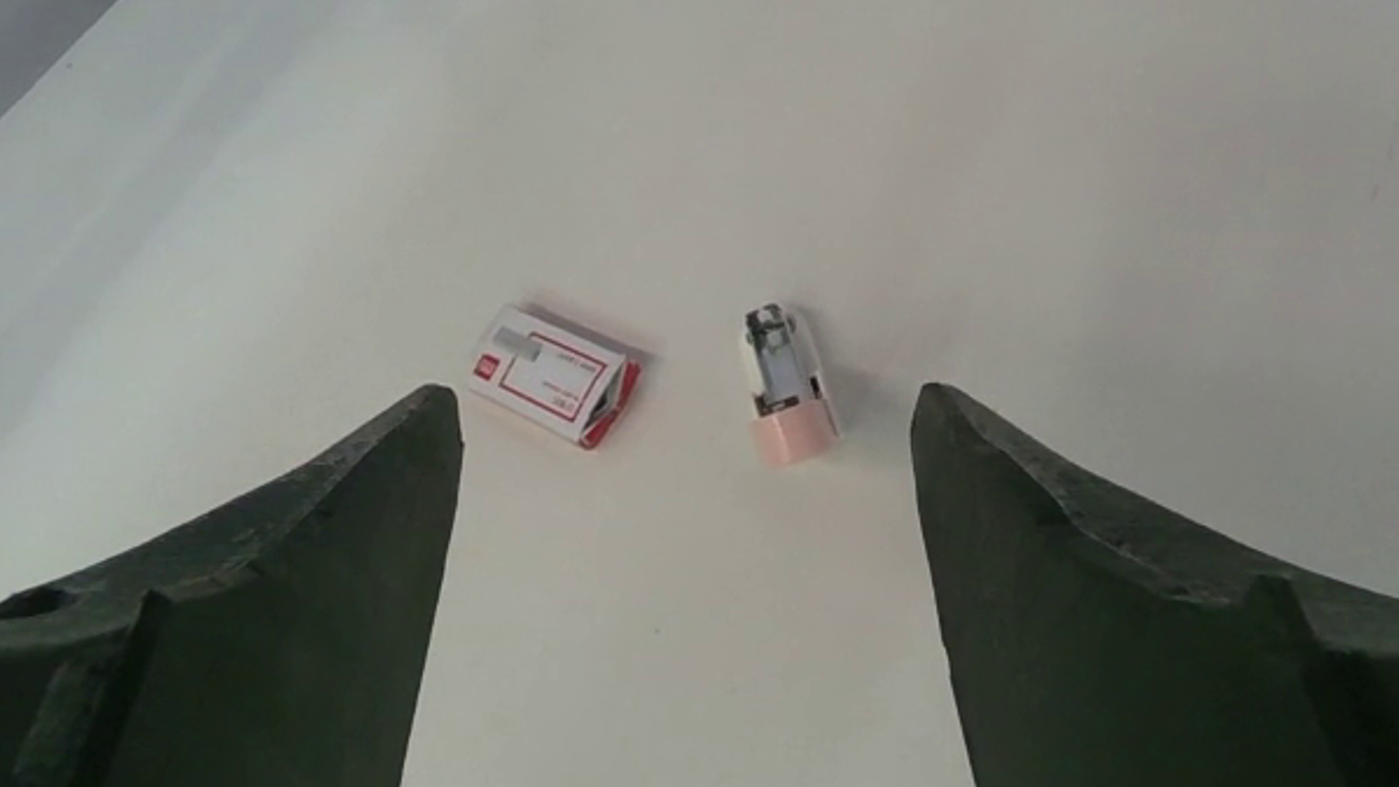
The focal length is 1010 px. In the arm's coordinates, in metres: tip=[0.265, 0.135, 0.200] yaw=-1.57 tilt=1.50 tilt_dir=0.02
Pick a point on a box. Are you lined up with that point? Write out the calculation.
Box: pixel (561, 379)
Spot straight below the gripper: (905, 696)
Error right in the image ≈ -0.117 m
Error up in the image ≈ 0.123 m
Image right, in the arm's axes = (cos(yaw), sin(yaw)) = (cos(-1.57), sin(-1.57)) = (0.001, -1.000)
Image up, in the arm's axes = (-sin(yaw), cos(yaw)) = (1.000, 0.001)
Move = error right * image right + error up * image up = -0.117 * (0.001, -1.000) + 0.123 * (1.000, 0.001) = (0.123, 0.117) m
Goal = tip + move = (0.265, 0.135) + (0.123, 0.117) = (0.388, 0.252) m
Distance to move = sqrt(0.123^2 + 0.117^2) = 0.170 m
Lined up (within 0.02 m)? 0.170 >= 0.02, so no
